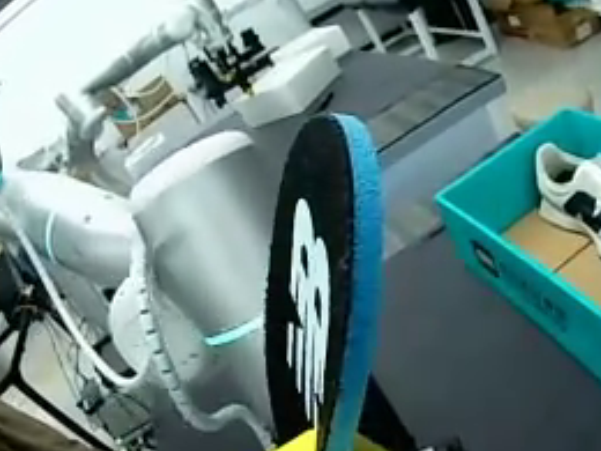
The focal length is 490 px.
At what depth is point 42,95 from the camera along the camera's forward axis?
414.7cm

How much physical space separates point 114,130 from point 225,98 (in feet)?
4.861

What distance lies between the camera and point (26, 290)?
2.128m

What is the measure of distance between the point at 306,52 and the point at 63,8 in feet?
10.258

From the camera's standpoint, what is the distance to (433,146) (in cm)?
132.0

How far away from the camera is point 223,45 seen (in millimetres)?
1492

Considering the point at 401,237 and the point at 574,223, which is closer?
the point at 574,223

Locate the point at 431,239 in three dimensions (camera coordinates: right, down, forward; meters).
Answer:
(0.240, 0.024, 0.874)

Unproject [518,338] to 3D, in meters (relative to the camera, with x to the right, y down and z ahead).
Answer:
(0.299, 0.154, 0.606)

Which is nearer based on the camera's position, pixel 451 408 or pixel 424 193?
pixel 451 408

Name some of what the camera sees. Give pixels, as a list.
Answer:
- insole [322,267]

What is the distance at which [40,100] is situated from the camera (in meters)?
4.158

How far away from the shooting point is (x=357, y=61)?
2.104 metres

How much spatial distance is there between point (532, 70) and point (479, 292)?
280.9 centimetres

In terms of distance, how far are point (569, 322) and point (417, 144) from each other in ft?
2.874

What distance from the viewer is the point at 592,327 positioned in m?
0.444

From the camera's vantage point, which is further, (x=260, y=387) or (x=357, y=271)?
(x=260, y=387)

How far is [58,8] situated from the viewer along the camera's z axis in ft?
12.785
